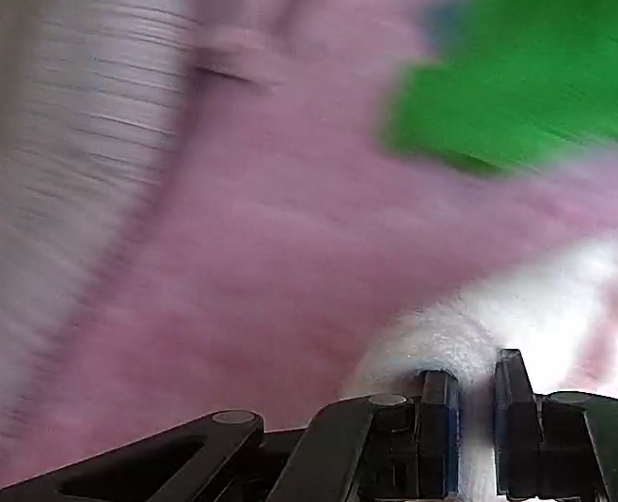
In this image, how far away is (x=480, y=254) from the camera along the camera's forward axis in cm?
46.7

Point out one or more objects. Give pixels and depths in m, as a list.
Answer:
- pink blanket (289, 224): 0.625 m

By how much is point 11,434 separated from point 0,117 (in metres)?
1.43

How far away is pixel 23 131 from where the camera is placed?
0.99m

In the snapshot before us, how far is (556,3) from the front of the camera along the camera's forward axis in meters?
0.46

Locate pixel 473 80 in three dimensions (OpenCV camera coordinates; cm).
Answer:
(11.8, -12.5, 49.4)

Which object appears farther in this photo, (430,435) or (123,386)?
(123,386)

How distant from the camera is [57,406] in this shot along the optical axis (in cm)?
72.4

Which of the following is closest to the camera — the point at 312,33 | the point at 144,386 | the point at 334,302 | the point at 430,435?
the point at 430,435

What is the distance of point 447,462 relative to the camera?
9.4 cm

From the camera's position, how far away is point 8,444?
73.7 cm

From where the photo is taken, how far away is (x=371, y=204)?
22.43 inches

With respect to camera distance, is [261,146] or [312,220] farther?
[261,146]

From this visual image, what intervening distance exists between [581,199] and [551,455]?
375mm

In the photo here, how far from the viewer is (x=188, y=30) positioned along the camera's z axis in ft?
2.46

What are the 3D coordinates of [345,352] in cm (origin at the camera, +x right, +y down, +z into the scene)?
(2.5, 7.2, 50.0)

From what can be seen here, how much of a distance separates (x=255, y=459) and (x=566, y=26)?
437mm

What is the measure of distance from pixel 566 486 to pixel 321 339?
43.7 cm
